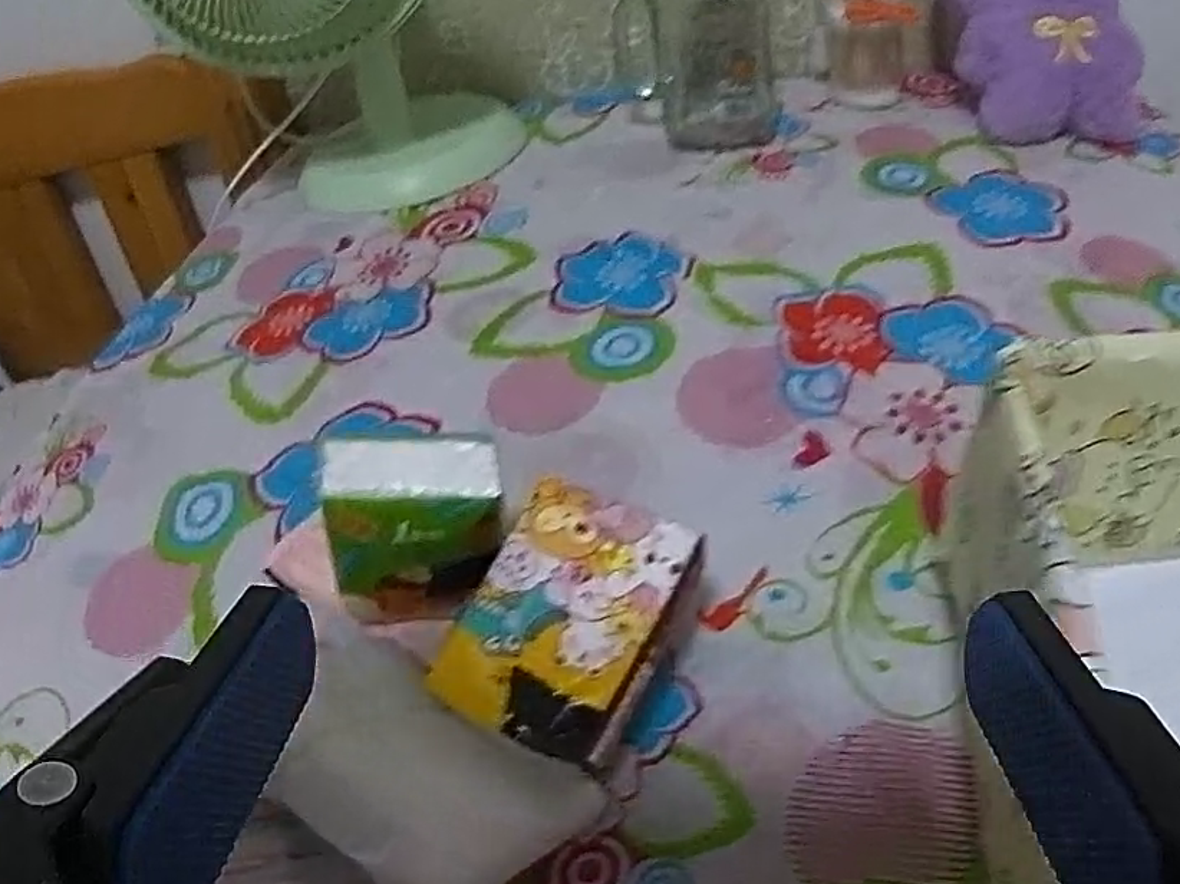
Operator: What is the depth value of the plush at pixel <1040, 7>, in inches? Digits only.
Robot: 19.8
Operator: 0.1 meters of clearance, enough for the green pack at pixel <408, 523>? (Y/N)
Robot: Y
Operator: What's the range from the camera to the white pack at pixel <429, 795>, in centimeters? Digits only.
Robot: 19.0
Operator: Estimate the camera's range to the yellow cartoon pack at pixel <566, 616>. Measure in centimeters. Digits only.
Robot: 22.6
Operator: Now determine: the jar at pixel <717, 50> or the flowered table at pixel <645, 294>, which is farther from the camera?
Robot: jar
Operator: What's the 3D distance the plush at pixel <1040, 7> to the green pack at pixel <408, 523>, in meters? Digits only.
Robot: 0.501
